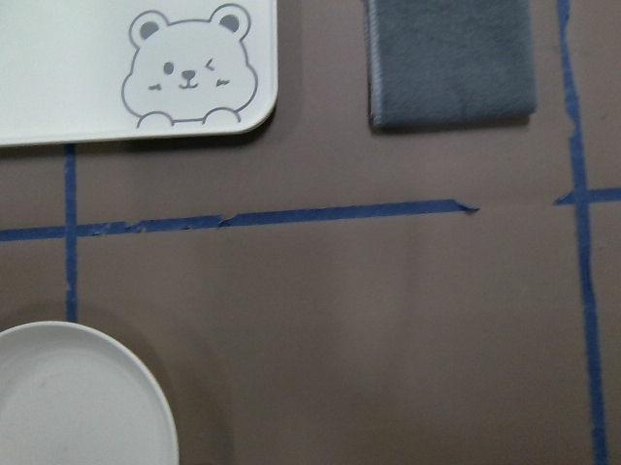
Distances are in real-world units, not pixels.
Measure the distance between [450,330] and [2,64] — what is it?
427 mm

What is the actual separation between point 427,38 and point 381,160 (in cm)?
9.7

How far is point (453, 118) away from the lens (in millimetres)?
332

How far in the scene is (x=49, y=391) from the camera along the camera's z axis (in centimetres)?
35.3

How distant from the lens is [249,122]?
1.147 feet

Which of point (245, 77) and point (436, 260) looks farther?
point (245, 77)

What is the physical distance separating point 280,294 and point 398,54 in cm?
20.3

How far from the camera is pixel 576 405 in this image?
0.318 meters

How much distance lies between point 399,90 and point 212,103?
0.480 ft

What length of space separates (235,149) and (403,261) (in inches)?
6.19

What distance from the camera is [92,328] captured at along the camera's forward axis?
1.171 feet

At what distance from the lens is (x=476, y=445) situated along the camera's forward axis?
32.3 cm

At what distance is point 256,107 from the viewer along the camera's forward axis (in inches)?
13.90

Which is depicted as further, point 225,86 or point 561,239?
point 225,86

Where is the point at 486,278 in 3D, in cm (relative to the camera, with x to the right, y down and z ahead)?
(12.9, 3.5, 33.0)

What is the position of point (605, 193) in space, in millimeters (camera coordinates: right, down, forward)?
(214, -28, 326)

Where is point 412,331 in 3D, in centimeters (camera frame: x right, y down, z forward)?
(7.5, 7.5, 33.3)

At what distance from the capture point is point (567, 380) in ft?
1.049

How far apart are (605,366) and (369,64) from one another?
28.1 centimetres

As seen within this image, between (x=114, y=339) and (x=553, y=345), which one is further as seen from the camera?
(x=114, y=339)

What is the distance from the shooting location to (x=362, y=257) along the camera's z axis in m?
0.341
